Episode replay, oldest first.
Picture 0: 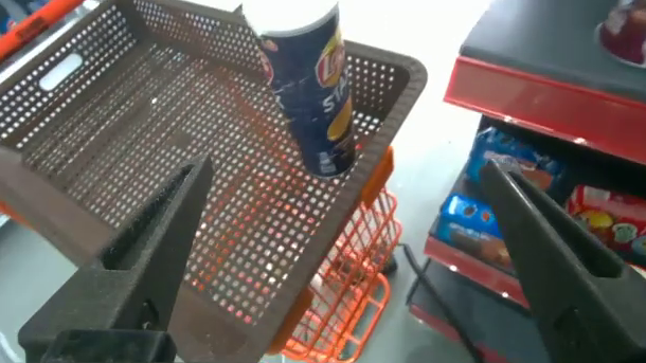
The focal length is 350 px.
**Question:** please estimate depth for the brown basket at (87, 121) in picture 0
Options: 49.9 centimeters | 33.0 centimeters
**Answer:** 49.9 centimeters

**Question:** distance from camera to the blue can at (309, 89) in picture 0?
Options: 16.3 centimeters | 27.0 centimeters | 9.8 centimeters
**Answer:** 27.0 centimeters

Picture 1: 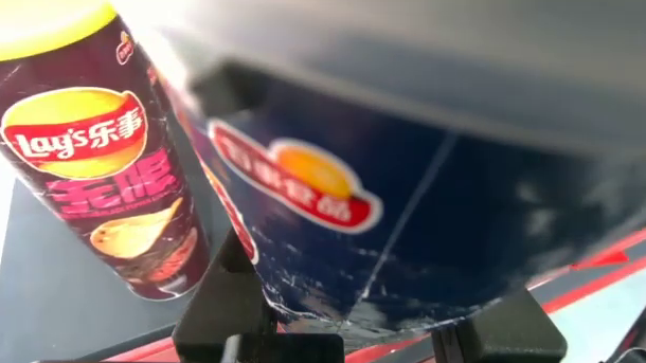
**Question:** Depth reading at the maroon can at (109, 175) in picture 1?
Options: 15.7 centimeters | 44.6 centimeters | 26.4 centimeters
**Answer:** 15.7 centimeters

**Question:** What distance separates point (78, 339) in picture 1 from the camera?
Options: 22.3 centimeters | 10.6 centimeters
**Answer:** 22.3 centimeters

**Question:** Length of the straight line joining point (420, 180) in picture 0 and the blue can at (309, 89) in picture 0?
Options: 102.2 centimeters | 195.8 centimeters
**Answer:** 102.2 centimeters

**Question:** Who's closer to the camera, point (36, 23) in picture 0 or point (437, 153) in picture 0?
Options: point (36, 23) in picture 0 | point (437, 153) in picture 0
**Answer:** point (36, 23) in picture 0

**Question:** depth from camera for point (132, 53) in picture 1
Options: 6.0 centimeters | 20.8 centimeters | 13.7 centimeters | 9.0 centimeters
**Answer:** 13.7 centimeters

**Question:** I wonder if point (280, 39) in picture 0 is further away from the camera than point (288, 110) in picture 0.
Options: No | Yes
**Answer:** No

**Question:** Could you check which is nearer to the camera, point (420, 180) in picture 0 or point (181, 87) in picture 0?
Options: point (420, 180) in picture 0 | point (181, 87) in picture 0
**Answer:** point (181, 87) in picture 0

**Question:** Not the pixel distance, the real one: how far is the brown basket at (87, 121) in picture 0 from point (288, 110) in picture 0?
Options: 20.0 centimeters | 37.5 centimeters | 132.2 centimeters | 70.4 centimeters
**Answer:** 37.5 centimeters

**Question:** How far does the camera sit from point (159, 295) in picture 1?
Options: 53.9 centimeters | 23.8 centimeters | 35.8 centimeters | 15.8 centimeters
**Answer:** 23.8 centimeters

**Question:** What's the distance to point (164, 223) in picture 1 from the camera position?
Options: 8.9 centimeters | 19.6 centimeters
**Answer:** 19.6 centimeters

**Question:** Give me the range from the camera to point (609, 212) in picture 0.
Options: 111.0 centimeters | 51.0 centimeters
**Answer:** 51.0 centimeters

